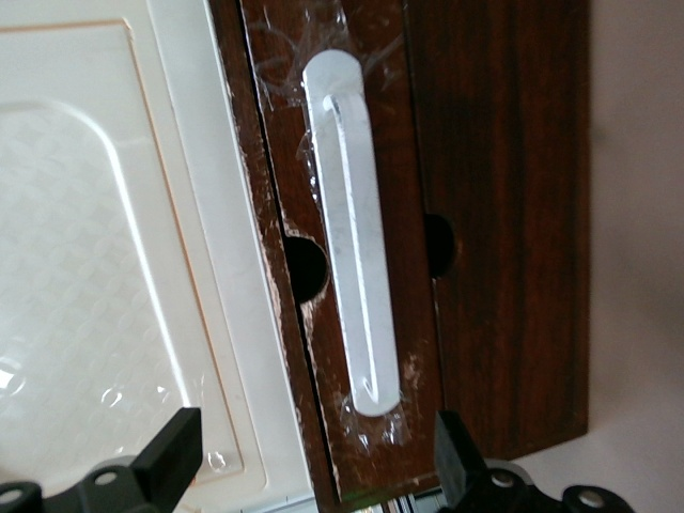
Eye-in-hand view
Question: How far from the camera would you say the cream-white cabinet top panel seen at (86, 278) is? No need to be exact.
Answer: 9 inches

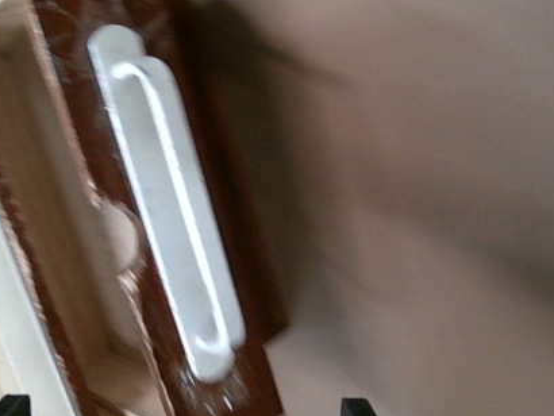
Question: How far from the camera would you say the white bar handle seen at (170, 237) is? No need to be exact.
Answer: 11 inches

